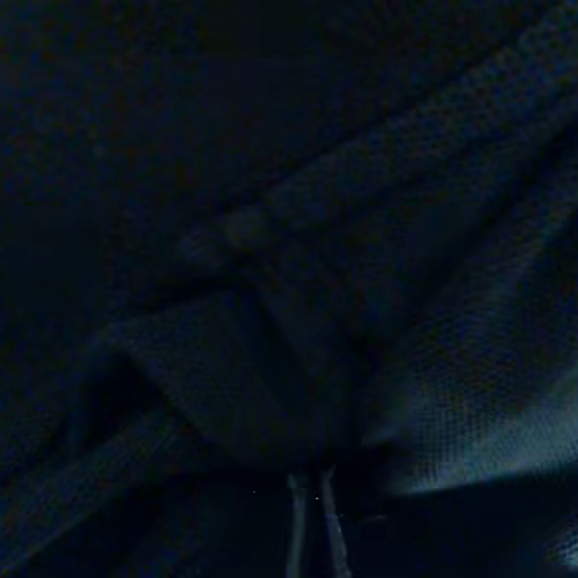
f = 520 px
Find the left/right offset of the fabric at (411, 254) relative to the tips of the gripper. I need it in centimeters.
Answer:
right 1.6 centimeters
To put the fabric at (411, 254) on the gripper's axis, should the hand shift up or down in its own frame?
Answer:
up
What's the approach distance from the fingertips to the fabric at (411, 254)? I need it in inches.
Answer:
around 0.2 inches
